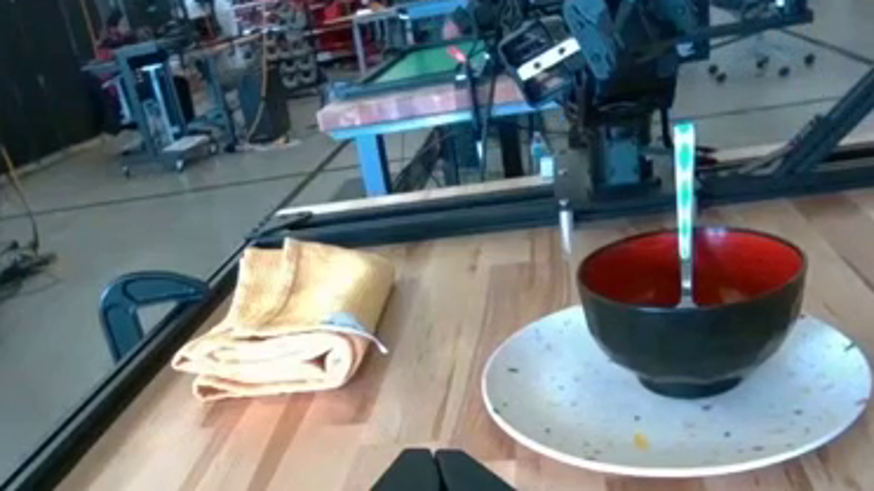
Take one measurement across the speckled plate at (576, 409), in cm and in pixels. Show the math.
True size ≈ 19.5 cm
Edges: (484, 388), (867, 400)
Apparent size = √((867 - 484)² + (400 - 388)²) = 383 px
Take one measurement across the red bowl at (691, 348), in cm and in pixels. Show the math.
True size ≈ 10.1 cm
Edges: (586, 312), (797, 312)
Apparent size = 797 - 586 = 211 px
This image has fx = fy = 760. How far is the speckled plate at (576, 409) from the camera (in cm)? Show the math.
Depth = focal length · true size / apparent size = 760 · 19.5 / 383 = 38.7 cm
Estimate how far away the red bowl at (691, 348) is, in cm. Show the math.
Depth = focal length · true size / apparent size = 760 · 10.1 / 211 = 36.4 cm
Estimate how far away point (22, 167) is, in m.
5.307
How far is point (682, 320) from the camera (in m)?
0.365
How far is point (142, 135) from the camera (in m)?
6.020
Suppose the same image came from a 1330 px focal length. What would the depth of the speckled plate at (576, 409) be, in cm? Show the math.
Depth = focal length · true size / apparent size = 1330 · 19.5 / 383 = 67.7 cm
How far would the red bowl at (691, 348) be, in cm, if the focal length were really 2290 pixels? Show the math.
Depth = focal length · true size / apparent size = 2290 · 10.1 / 211 = 109.6 cm
